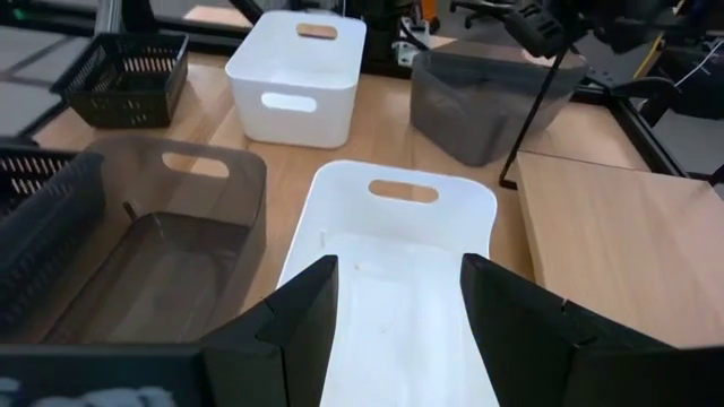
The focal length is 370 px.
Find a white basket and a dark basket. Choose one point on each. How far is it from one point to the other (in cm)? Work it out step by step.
White basket: pixel (292, 72), depth: about 51.6 cm
Dark basket: pixel (121, 83), depth: about 47.6 cm
Gap in the image plane: about 21.9 cm
Depth gap = 51.6 - 47.6 = 4.0 cm
Total distance = sqrt(gap in the image plane^2 + depth gap^2) = sqrt(21.9^2 + 4.0^2) = 22.3 cm
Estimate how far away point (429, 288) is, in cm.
29.8
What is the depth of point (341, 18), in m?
0.48
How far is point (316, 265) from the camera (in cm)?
9.6
